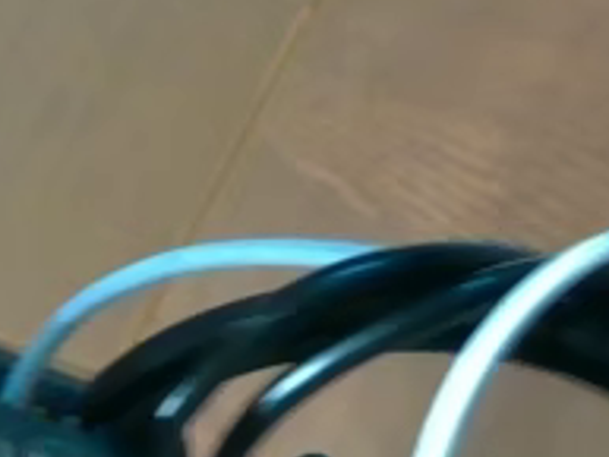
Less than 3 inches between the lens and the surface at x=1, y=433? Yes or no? No.
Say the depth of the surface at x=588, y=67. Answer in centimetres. I'd estimate 55.0 centimetres.
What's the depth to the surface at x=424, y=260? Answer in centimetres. Approximately 11.3 centimetres.
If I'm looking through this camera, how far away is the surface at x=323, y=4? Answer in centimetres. Somewhere near 92.0 centimetres.
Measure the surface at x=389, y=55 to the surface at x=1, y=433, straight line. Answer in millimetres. It comes to 678 millimetres.
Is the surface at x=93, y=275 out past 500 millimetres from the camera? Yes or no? Yes.
